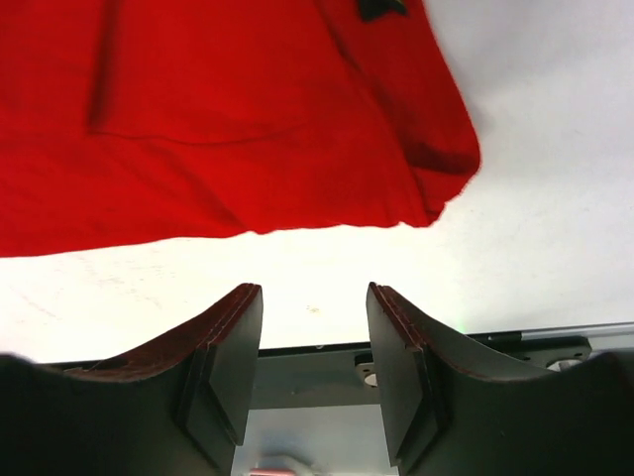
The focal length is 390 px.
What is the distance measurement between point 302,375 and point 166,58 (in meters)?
0.327

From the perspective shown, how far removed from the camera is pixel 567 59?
15.1 cm

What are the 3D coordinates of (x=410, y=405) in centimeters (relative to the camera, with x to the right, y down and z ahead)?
(2.1, 3.7, 8.5)

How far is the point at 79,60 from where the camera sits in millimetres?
159

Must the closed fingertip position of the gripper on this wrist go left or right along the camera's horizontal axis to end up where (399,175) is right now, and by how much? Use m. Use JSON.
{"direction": "right", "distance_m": 0.043}

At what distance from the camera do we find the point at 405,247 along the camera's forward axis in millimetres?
240

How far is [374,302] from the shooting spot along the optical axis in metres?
0.136

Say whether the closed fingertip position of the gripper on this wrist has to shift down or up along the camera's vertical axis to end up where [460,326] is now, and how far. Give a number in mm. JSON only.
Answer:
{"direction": "down", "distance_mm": 53}

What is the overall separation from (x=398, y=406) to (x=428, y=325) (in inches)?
0.85

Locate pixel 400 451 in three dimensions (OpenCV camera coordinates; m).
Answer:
(0.021, 0.053, 0.095)

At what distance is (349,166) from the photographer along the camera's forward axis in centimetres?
18.9

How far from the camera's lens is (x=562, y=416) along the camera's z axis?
0.126 feet

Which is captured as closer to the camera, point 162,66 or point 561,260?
point 162,66

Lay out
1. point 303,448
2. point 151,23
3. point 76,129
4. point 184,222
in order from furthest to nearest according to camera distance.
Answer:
point 303,448 > point 184,222 > point 76,129 > point 151,23

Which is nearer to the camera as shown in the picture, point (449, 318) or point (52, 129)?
point (52, 129)

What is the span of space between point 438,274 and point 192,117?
0.178m

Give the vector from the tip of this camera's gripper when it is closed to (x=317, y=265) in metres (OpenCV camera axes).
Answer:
(0.005, 0.000, 0.110)

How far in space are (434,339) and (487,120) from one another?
0.124m

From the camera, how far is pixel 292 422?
1.721ft

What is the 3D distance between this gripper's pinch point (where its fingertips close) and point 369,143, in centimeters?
7.4

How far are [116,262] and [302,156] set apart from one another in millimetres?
167

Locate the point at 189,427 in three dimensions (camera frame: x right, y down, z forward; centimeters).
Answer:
(-2.2, 3.3, 6.7)

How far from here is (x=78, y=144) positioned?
0.192 metres

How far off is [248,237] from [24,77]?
13.3 cm

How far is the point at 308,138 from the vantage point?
0.181 m

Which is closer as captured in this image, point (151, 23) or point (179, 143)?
point (151, 23)

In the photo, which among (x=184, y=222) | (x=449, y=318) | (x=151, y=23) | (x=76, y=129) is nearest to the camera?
(x=151, y=23)
